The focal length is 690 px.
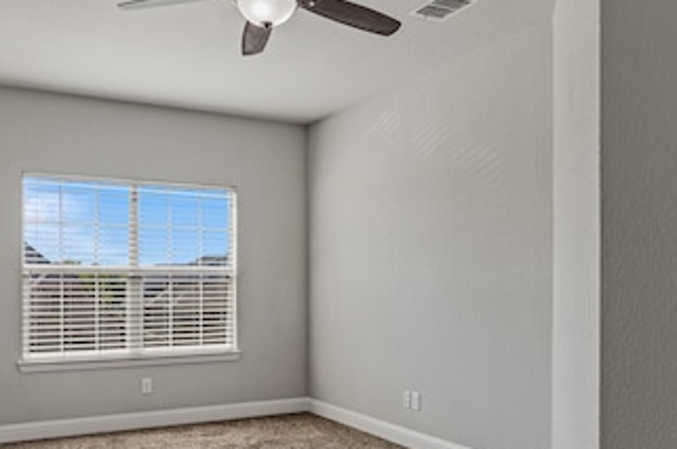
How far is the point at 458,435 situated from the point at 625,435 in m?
2.59

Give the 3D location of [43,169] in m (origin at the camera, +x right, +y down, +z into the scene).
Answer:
(-2.22, -0.41, 4.99)

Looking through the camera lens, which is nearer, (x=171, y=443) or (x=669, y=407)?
(x=669, y=407)

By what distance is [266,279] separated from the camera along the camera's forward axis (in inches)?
235

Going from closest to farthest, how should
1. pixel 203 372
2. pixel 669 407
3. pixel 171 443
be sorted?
pixel 669 407 < pixel 171 443 < pixel 203 372

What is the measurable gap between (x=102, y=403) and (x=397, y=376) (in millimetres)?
2280

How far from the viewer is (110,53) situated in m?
4.26

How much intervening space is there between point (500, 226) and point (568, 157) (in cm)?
113

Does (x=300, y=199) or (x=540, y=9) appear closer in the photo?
(x=540, y=9)

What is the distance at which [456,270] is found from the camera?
14.9 feet

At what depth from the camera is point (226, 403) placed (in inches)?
222

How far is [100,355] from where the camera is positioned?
513 centimetres

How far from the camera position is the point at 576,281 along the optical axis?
275 centimetres

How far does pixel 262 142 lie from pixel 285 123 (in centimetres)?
30

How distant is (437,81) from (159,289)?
2684mm

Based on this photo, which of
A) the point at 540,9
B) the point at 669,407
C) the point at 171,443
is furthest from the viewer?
the point at 171,443

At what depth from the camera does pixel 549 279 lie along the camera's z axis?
12.8 ft

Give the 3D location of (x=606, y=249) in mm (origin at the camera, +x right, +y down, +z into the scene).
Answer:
(758, 81, 2065)

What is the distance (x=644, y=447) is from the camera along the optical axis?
6.22 feet

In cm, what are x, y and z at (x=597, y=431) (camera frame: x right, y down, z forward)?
(75, 61, 205)

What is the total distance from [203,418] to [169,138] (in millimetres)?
2327

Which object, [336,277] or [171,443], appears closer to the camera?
[171,443]

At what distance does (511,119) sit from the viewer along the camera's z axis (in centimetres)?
417
